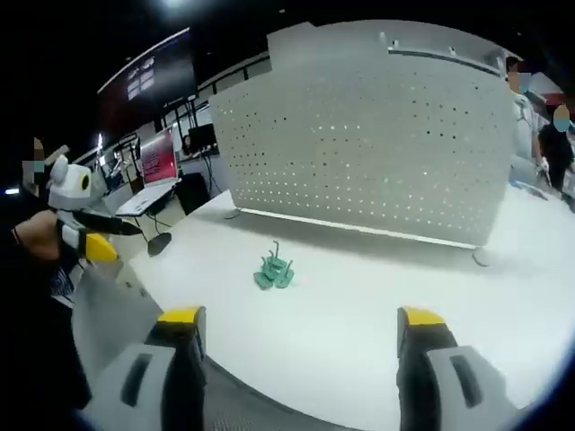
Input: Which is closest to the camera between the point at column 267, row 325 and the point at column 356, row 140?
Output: The point at column 267, row 325
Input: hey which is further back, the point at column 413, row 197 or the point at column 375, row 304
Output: The point at column 413, row 197
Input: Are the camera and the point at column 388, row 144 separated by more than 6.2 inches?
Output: Yes
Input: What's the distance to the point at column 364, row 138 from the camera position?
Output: Roughly 12.3 inches
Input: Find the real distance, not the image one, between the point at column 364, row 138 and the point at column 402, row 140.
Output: Roughly 2.9 inches
